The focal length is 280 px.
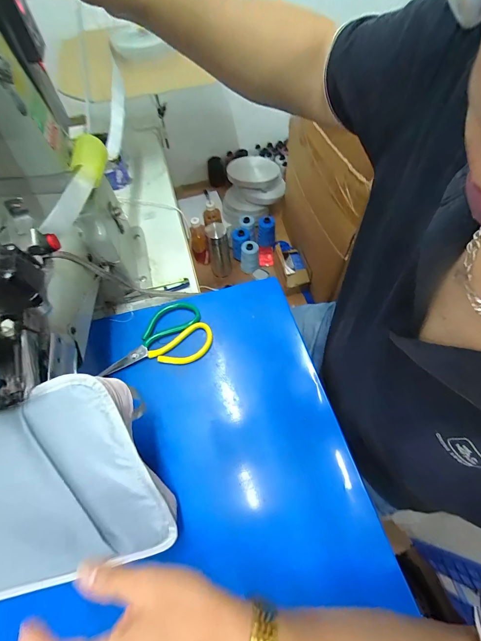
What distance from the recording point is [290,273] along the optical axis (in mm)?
970

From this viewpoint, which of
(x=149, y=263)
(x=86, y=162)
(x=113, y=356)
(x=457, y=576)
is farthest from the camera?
(x=457, y=576)

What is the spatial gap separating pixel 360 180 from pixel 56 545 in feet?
2.32

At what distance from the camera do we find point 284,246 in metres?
1.09

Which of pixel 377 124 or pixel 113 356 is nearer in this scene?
pixel 377 124

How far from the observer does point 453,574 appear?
66.4cm

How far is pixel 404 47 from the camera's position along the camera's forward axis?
24.8cm

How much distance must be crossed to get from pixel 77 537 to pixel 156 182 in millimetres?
716

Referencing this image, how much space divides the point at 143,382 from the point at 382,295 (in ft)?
1.15

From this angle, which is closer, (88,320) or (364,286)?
(364,286)

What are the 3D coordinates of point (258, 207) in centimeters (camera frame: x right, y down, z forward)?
(6.7, -44.1, 111.1)

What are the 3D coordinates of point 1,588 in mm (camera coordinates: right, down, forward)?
(-269, 301, 299)

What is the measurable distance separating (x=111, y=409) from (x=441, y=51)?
40.5cm

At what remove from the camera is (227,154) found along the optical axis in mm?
1285

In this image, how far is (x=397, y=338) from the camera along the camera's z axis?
0.862ft

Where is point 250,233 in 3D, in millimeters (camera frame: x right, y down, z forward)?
(34, -322, 1053)

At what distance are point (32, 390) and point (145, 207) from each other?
0.52 m

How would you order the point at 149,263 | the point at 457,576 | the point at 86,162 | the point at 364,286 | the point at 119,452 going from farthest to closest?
the point at 457,576 → the point at 149,263 → the point at 86,162 → the point at 364,286 → the point at 119,452

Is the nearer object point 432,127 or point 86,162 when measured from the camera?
point 432,127

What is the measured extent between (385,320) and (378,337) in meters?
0.02

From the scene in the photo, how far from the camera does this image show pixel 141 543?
304 mm

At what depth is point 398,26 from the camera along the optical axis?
0.25m

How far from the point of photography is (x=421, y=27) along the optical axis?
0.23 metres
